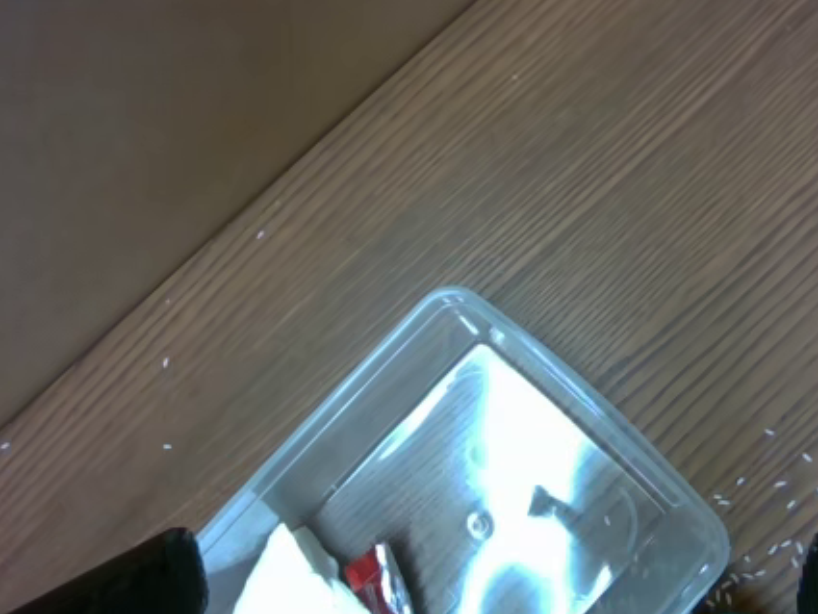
Operator: Lateral offset, tool tip to the red wrapper?
Robot: 7.2 centimetres to the left
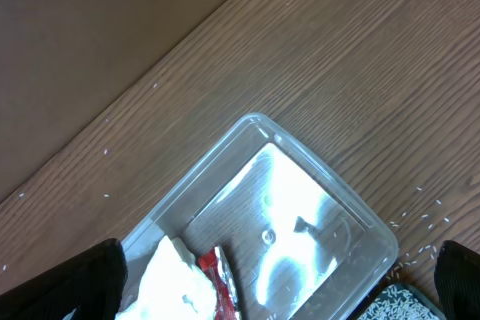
Operator: Lateral offset, tool tip to the red wrapper?
Robot: 7.2 centimetres to the left
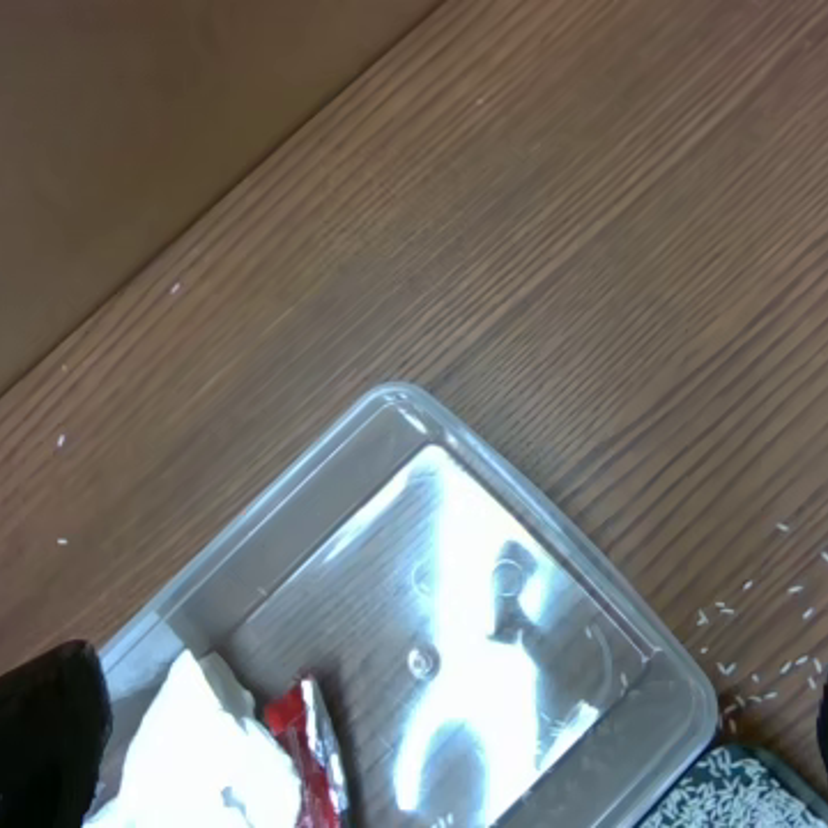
Operator: Lateral offset, tool tip to the red wrapper?
Robot: 7.8 centimetres to the left
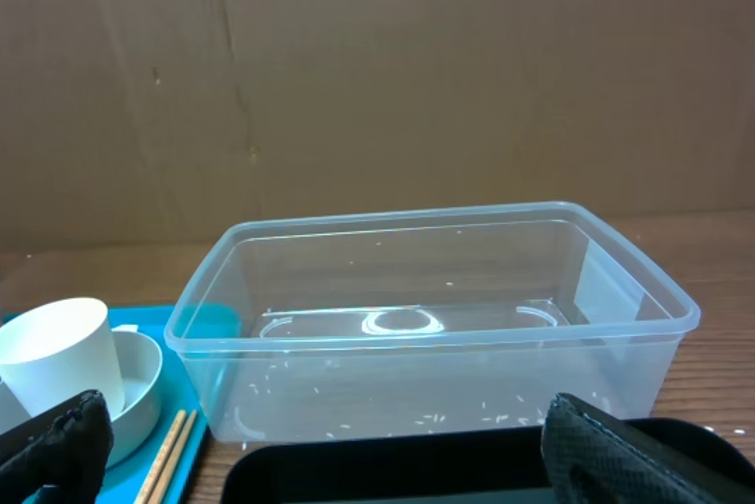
Operator: Lateral offset, tool tip to the cup?
Robot: 20.1 centimetres to the left
